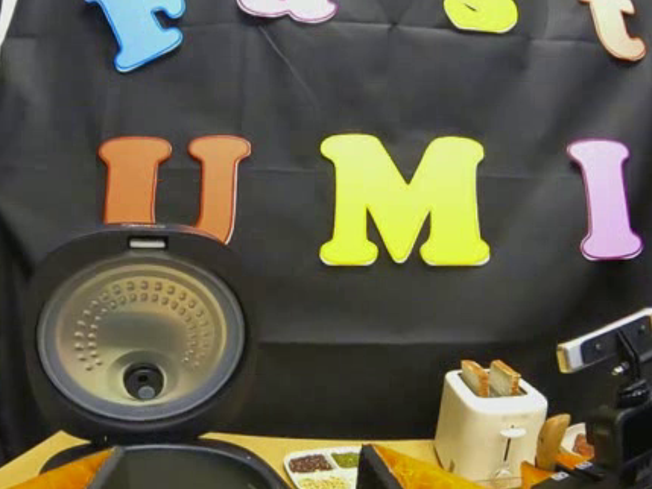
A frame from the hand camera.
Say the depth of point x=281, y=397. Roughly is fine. Around 919 mm.
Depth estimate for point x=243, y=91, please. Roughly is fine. Around 960 mm.
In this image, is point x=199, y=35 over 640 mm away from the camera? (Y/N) Y.
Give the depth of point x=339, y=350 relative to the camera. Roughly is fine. Around 933 mm.
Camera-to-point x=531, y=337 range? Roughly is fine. Around 933 mm.
